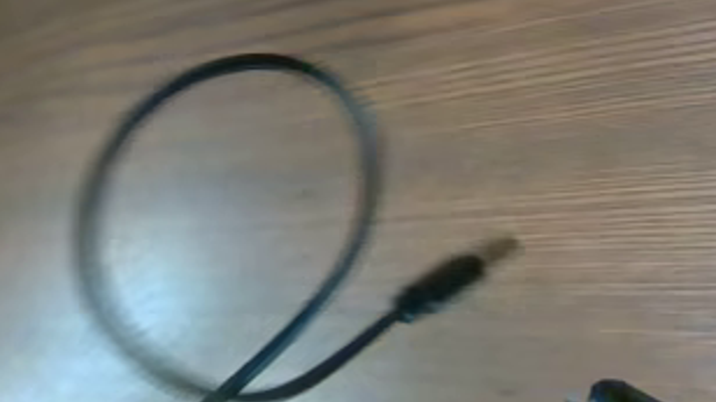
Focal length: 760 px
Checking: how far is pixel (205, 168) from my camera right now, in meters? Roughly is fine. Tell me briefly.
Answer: Approximately 0.32 m.
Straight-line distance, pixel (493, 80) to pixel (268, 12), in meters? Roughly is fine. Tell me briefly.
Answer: roughly 0.09 m
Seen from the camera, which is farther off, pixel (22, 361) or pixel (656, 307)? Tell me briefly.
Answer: Pixel (22, 361) is farther.
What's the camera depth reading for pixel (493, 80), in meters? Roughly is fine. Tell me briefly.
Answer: 0.26 m from the camera.
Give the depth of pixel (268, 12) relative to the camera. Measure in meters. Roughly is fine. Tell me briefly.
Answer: 0.28 m.
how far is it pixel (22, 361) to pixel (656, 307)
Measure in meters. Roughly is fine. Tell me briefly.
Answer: Around 0.34 m, point to point.
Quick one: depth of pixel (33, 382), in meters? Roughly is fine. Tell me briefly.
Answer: Around 0.43 m.
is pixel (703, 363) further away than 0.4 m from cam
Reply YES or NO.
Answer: NO
